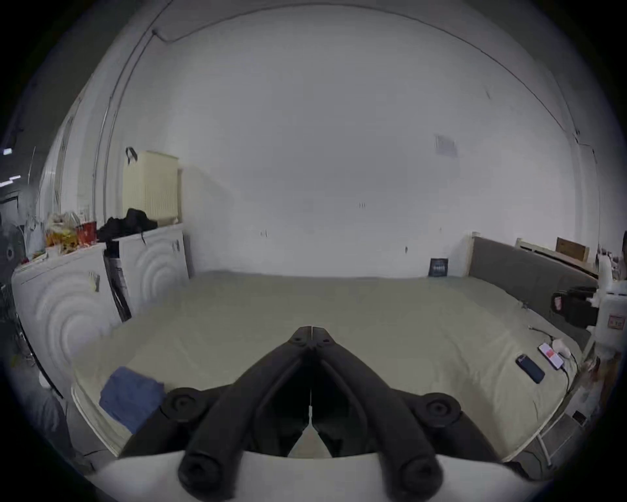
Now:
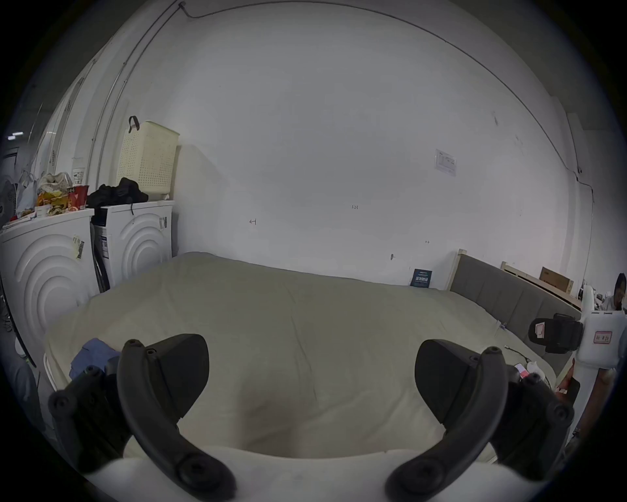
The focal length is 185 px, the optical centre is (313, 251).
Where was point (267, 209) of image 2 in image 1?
[276, 219]
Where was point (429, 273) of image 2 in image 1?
[445, 260]
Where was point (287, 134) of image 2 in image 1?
[284, 142]
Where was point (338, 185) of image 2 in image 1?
[342, 186]
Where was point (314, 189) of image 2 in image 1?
[319, 192]
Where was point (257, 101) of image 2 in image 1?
[249, 114]
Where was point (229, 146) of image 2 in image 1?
[229, 162]
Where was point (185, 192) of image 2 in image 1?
[193, 213]
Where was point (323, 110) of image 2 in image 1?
[316, 113]
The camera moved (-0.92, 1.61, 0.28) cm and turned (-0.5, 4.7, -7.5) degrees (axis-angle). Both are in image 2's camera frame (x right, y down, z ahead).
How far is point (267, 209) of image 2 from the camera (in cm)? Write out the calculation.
Match in image 1: (276, 219)
Lens distortion: small
With the camera's turn undone = (276, 219) rotated by (0.5, -4.7, 7.5) degrees = (265, 211)
Parallax in x = 265 - 267 = -2 px, too small to triangulate
Estimated depth ≈ 115.3 cm
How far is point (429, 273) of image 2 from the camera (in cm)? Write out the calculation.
Match in image 1: (445, 260)
Lens distortion: too large to triangulate
Estimated depth ≈ 126.4 cm
